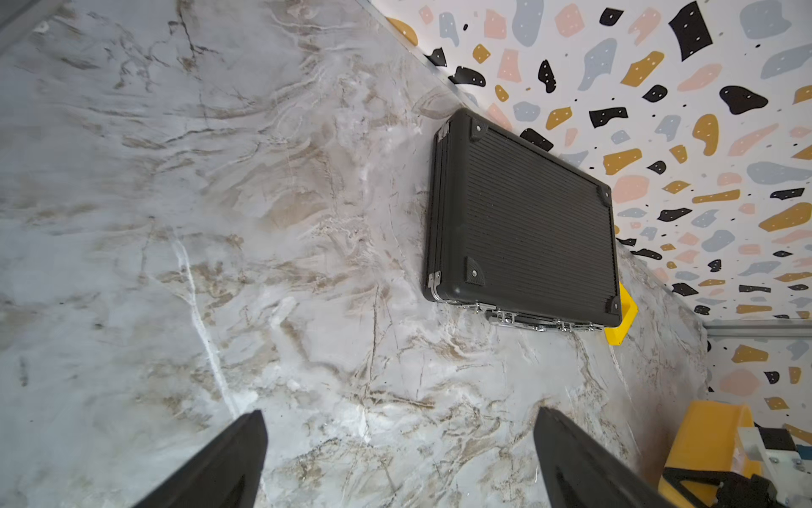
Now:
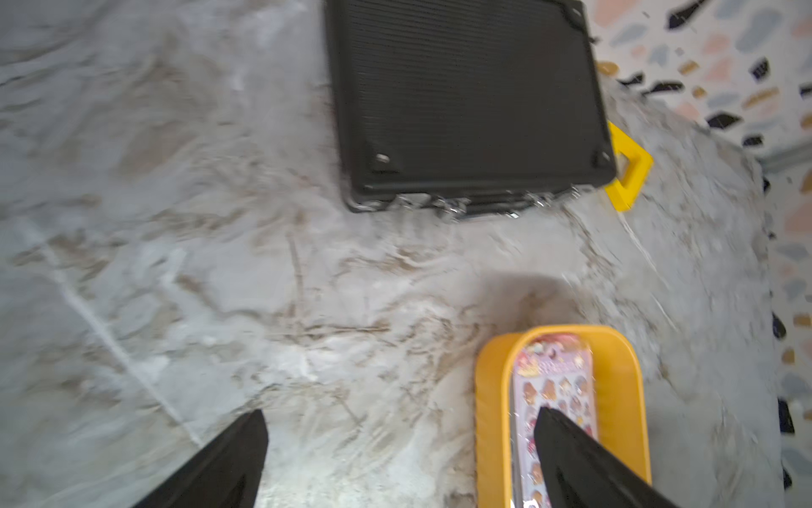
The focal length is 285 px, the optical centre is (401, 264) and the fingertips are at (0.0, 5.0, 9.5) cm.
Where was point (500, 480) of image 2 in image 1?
out of view
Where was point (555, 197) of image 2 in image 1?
[575, 326]
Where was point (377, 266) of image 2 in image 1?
[434, 348]
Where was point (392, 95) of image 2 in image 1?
[486, 226]
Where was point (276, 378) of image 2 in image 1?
[338, 433]
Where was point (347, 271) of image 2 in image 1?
[411, 348]
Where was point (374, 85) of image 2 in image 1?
[476, 215]
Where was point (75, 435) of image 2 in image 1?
[162, 452]
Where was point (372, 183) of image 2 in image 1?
[462, 289]
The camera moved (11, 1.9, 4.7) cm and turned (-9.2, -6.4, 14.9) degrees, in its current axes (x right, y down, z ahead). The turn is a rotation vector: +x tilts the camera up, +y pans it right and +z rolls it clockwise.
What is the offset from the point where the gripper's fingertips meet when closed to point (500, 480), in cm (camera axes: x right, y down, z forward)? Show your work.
In image 1: out of view, so can't triangulate
Depth by eye ≈ 24.4 cm
Right of the camera ≈ 8.5 cm
Down from the camera ≈ 17.3 cm
Offset = (right, down, depth) − fingertips = (8.5, 17.3, 24.4) − (0.0, 5.0, 9.5) = (8.5, 12.3, 14.9) cm
Is that point where the fingertips would close? no
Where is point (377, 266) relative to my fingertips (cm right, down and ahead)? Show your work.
In image 1: (434, 348)
Lens distortion: small
Corrected for the turn = (434, 348) rotated by (9.2, 6.4, -14.9) degrees = (480, 287)
Parallax in x = 480 − 377 = 103 px
Pixels from centre = 480 − 401 = 79 px
Depth = (focal length × move right − pixels from centre × move ahead) ÷ parallax = (285 × 11 − 79 × 4.7) ÷ 103 = (3135 − 371.3) ÷ 103 = 2763.7 ÷ 103 = 26.8 cm
Right of the camera = (x − centre x) × depth ÷ focal length = (377 − 401) × 26.8 ÷ 285 = -2.3 cm
Down from the camera = (y − centre y) × depth ÷ focal length = (266 − 264) × 26.8 ÷ 285 = 0.2 cm
Offset = (right, down, depth) − fingertips = (-2.3, 0.2, 26.8) − (0.0, 5.0, 9.5) = (-2.3, -4.8, 17.3) cm
Is that point where the fingertips would close? no
